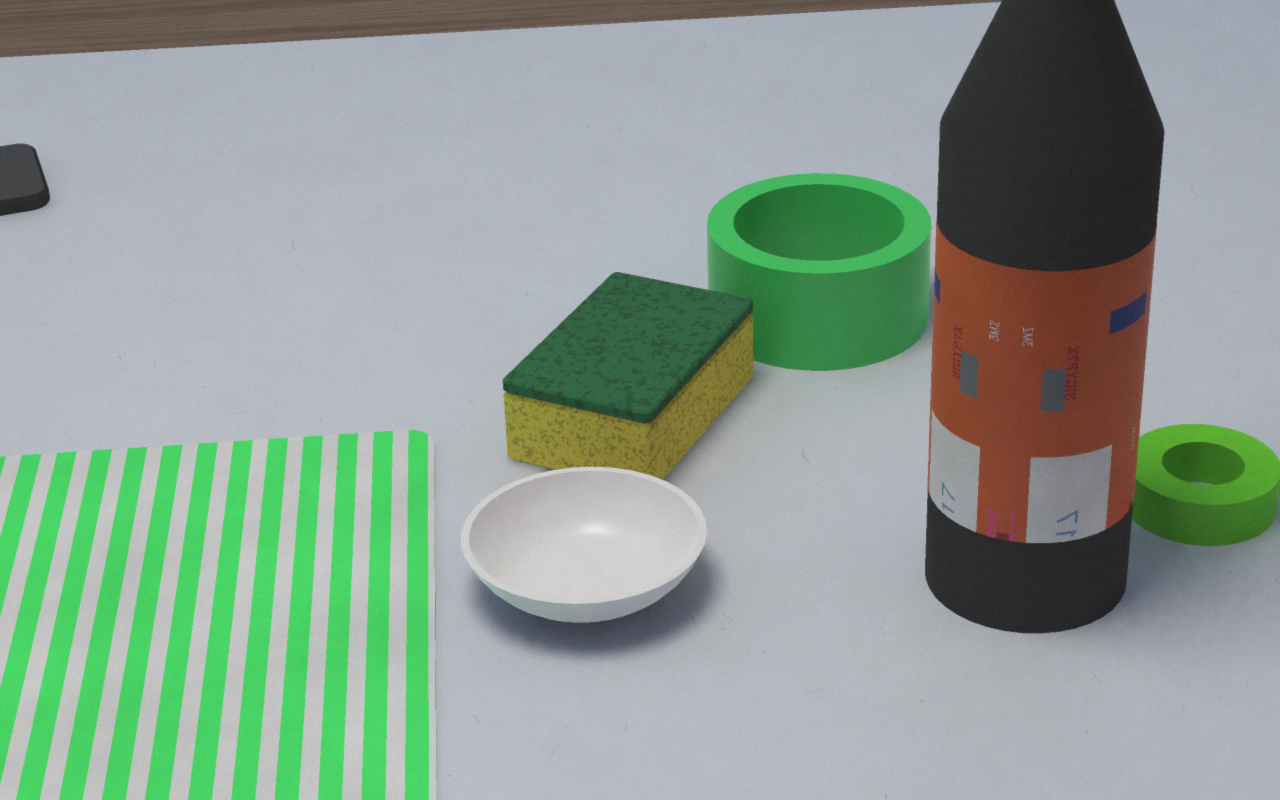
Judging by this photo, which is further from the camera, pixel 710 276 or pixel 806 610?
pixel 710 276

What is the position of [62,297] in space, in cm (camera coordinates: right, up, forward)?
(-27.1, 4.8, 116.1)

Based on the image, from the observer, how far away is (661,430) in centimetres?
99.2

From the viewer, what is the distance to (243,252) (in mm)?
1195

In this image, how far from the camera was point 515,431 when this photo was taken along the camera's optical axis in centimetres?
101.3

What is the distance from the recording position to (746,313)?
1051mm

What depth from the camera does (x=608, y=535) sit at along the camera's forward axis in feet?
3.161

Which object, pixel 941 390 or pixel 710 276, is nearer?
pixel 941 390

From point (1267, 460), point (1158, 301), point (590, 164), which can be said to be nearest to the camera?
point (1267, 460)

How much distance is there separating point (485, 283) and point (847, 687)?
1.145 ft

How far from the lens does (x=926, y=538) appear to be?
0.934 meters

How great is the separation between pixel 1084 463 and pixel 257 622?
31.1cm

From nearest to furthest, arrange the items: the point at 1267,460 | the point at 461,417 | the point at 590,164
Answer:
the point at 1267,460 → the point at 461,417 → the point at 590,164

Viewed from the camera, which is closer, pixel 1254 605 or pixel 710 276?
pixel 1254 605

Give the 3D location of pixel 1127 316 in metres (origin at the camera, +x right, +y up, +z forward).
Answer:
(0.168, 0.029, 0.852)

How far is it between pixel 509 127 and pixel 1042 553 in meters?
0.512

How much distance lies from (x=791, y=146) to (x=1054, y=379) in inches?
17.65

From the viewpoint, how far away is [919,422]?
1040mm

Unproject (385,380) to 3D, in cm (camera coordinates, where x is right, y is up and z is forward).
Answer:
(-11.2, 0.9, 108.4)

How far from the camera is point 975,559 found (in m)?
0.902

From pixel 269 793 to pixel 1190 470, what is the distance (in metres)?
0.392

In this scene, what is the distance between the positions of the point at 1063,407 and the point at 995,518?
53 millimetres

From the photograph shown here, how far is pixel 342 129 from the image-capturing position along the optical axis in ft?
4.317
